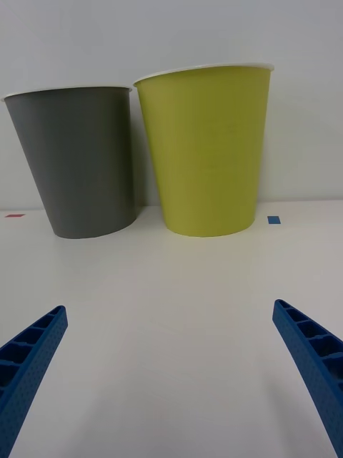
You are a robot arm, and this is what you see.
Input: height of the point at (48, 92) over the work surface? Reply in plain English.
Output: It's 22.5 cm up.
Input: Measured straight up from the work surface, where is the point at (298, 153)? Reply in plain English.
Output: Its height is 9.3 cm.
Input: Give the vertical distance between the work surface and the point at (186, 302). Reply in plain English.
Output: It's 0.0 cm up.
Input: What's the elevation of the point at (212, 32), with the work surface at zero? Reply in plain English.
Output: It's 30.3 cm up.
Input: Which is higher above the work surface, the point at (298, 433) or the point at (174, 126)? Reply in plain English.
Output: It's the point at (174, 126).
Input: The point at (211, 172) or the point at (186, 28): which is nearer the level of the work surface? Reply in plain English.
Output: It's the point at (211, 172).
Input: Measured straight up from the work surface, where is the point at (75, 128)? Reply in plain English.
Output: It's 17.6 cm up.
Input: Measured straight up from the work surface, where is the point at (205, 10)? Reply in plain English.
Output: It's 33.5 cm up.
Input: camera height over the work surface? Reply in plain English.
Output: The camera is at 17.8 cm.
